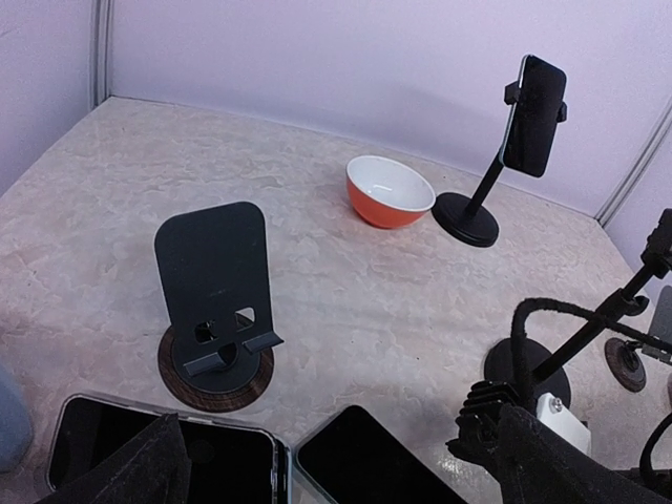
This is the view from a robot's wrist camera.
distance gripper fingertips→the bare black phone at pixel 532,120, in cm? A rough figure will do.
~43 centimetres

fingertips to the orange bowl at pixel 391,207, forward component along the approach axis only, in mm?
~327 millimetres

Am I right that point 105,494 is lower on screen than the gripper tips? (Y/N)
Y

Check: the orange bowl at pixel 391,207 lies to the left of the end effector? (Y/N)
N

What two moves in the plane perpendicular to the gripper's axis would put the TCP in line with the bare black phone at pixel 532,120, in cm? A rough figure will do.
right: 24 centimetres; up: 6 centimetres

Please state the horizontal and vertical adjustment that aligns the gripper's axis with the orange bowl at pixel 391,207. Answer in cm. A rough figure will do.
right: 6 centimetres; down: 5 centimetres

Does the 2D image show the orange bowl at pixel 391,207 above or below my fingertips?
above

